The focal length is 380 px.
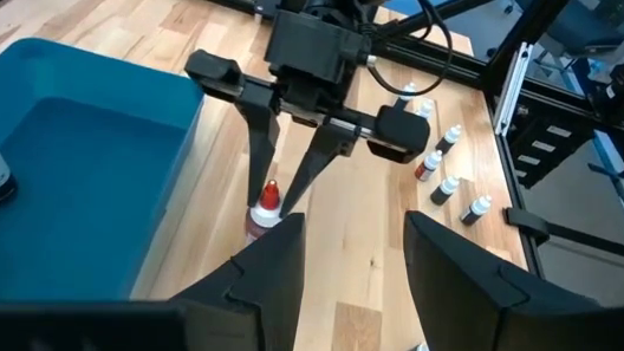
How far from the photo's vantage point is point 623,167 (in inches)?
84.84

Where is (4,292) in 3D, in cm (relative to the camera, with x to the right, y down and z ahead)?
(-23.7, 9.0, 30.2)

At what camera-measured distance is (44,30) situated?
0.485 meters

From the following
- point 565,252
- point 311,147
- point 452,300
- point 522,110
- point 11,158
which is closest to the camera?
point 452,300

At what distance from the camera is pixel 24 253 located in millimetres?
323

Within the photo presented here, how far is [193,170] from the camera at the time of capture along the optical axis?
1.364ft

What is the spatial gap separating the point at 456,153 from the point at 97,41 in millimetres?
513

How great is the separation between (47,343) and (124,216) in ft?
1.187

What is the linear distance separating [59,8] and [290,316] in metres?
0.606

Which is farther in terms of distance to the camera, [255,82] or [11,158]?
[11,158]

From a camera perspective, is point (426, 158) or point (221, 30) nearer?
point (426, 158)

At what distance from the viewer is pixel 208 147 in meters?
0.440

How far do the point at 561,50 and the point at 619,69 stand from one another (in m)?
1.807

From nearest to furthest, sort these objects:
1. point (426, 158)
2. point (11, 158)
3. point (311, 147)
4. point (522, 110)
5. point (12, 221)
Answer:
point (311, 147) < point (12, 221) < point (11, 158) < point (426, 158) < point (522, 110)

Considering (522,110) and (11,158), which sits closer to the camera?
(11,158)

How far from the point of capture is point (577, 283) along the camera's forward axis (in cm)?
160.1

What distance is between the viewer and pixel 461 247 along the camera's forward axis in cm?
8.0

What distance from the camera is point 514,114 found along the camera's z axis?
2.363 feet

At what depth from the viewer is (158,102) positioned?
424 mm

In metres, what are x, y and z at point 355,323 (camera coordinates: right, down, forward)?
(0.040, 0.137, 0.358)

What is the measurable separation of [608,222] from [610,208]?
0.431 feet

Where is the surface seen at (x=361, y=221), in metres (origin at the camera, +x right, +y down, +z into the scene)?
(0.055, 0.052, 0.432)

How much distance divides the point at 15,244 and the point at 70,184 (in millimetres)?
67
